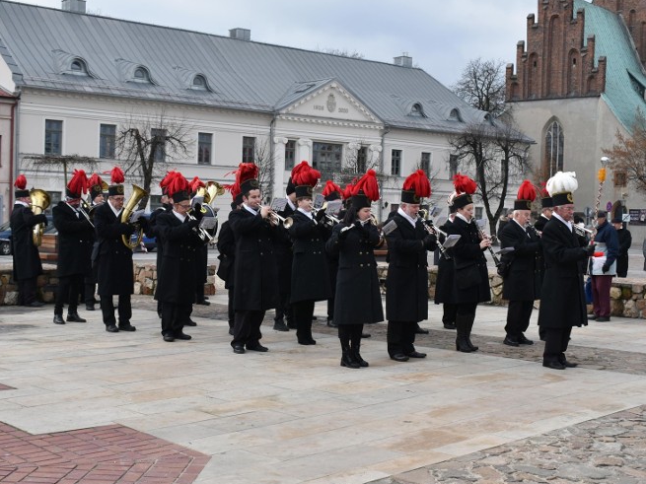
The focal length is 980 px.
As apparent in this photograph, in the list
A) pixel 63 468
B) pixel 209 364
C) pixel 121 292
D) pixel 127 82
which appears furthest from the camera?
pixel 127 82

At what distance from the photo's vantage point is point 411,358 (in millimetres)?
10810

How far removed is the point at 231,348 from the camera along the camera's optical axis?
11204 mm

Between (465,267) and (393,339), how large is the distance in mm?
1424

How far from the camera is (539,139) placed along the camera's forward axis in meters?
70.3

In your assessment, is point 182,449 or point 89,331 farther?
point 89,331

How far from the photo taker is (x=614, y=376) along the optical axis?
9862 mm

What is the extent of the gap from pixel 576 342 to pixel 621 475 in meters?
6.79

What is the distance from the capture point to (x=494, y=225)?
59.6 metres

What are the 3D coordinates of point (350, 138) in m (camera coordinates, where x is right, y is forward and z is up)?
(1.64, 58.03, 6.14)

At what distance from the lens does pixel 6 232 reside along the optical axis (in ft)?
121

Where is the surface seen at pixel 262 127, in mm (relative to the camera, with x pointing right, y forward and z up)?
(-3367, 54790, 6402)

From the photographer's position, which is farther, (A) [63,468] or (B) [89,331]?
(B) [89,331]

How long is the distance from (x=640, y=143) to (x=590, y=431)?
189 ft

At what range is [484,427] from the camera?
7.29 m

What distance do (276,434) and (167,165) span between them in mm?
44029

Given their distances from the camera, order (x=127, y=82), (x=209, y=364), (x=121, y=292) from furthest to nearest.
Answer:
(x=127, y=82) > (x=121, y=292) > (x=209, y=364)

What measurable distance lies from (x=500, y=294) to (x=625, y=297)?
2.48m

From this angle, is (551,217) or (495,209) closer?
(551,217)

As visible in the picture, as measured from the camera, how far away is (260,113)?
54.4 meters

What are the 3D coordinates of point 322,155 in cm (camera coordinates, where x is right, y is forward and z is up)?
(-6, 5732, 508)

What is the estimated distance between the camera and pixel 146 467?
19.9 feet

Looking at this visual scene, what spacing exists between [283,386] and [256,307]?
6.76 ft
